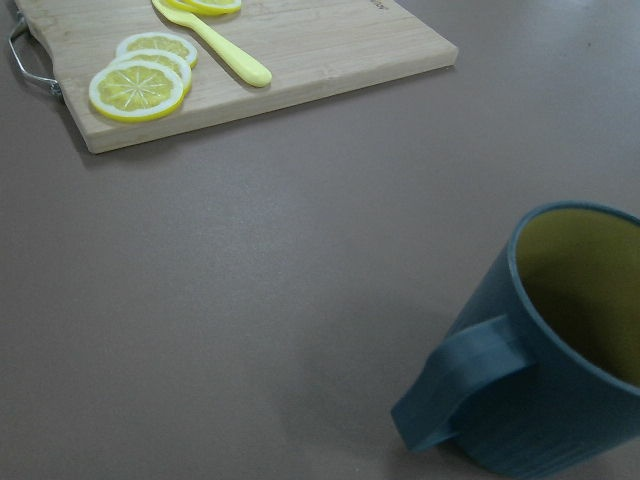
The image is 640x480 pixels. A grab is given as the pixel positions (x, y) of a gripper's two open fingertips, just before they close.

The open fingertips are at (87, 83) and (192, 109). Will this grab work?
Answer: Yes

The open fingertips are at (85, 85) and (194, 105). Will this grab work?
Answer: Yes

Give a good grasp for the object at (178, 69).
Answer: [[84, 78], [203, 97]]

